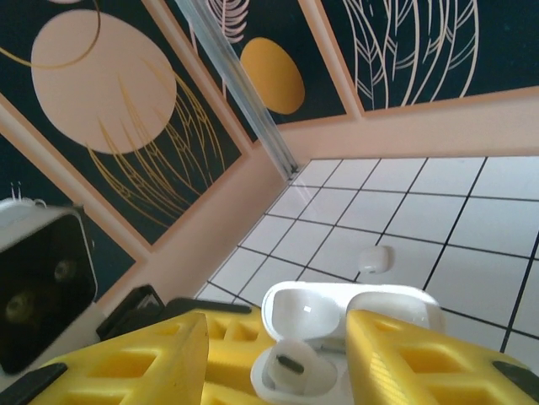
Query: What is the vector from the point where the gripper's fingertips close together to the earbud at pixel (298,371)? Camera axes: x right, y down, z forward. Unit: metres.
Result: [0.007, 0.015, 0.005]
Query: From the gripper's fingertips, what is the position of the tile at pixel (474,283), in metres? Axes: x right, y down, z forward.
Result: [0.254, 0.061, 0.318]
